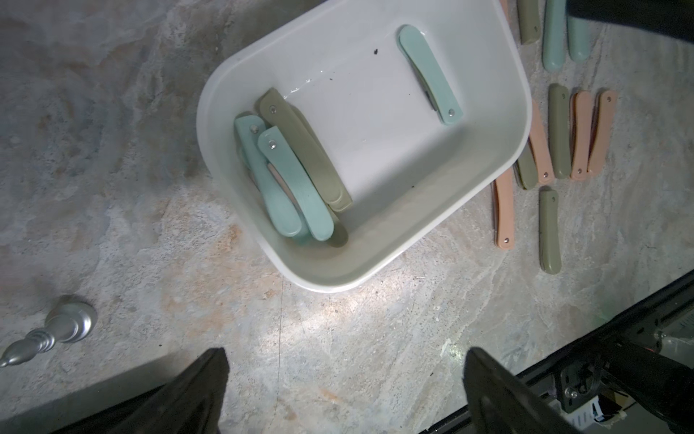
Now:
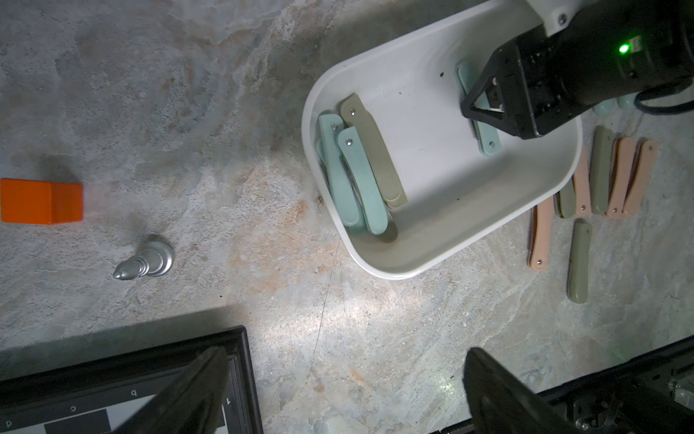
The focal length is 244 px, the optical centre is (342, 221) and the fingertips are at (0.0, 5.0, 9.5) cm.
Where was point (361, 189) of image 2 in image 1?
[297, 195]
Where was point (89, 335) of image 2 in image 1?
[14, 418]
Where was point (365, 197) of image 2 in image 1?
[302, 203]
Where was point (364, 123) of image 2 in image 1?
[287, 120]
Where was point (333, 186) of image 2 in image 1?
[265, 198]
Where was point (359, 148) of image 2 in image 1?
[286, 150]
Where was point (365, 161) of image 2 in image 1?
[296, 163]
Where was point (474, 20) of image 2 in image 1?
out of view
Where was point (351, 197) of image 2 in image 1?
[288, 205]
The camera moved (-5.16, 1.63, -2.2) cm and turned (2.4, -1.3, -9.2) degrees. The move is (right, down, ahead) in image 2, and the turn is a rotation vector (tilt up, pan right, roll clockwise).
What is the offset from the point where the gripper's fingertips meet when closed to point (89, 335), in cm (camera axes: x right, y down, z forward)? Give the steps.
Match in image 1: (14, 418)
Lens distortion: small
Without the rotation = (14, 418) rotated by (-2.4, 1.3, 9.2) degrees = (-8, 373)
Shift in x = -8 - 89 = -97 px
Pixels from centre = -8 - 342 = -350 px
Depth = (focal length * move right - pixels from centre * move ahead) / shift = (244 * (-5.16) - (-350) * (-2.2)) / (-97) = (-1259.04 - 770) / (-97) = -2029.04 / (-97) = 20.9 cm
Right of the camera ~ -21.8 cm
Down from the camera ~ 9.2 cm
From the fingertips = (right, down, depth) - fingertips = (-21.8, 9.2, 20.9) - (0.0, 5.0, 9.5) = (-21.8, 4.2, 11.4) cm
Would closing now pinch that exact spot? no
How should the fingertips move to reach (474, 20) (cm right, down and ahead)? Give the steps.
Match in image 1: out of view, so can't triangulate
Estimated depth ~ 20.1 cm
Right of the camera ~ 11.0 cm
Down from the camera ~ -15.6 cm
From the fingertips = (right, down, depth) - fingertips = (11.0, -15.6, 20.1) - (0.0, 5.0, 9.5) = (11.0, -20.6, 10.6) cm
Would closing now pinch that exact spot? no
